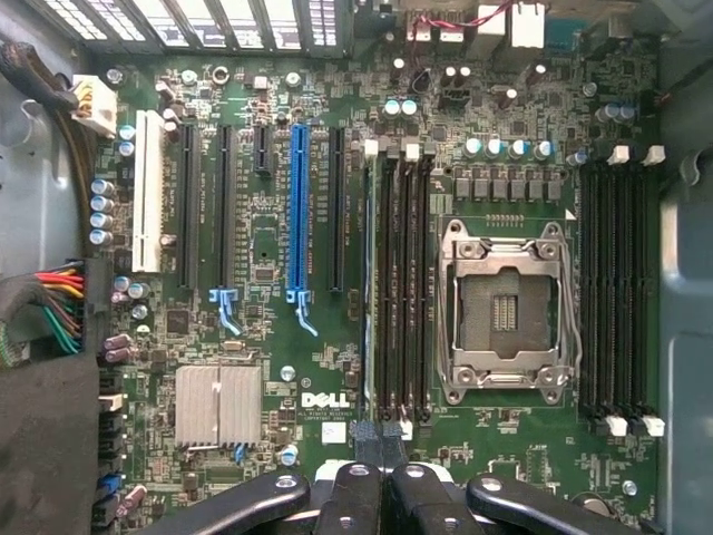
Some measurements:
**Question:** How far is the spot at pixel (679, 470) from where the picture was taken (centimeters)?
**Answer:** Approximately 23.8 cm.

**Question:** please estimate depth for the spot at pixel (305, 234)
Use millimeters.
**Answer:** Approximately 244 mm.

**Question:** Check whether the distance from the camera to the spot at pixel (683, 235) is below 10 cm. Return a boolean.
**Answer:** False

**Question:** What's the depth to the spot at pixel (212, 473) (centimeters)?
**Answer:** Somewhere near 24.3 cm.

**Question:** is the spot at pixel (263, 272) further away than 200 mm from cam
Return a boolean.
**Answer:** True

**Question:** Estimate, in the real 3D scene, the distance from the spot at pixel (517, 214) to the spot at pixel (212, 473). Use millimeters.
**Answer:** About 226 mm apart.

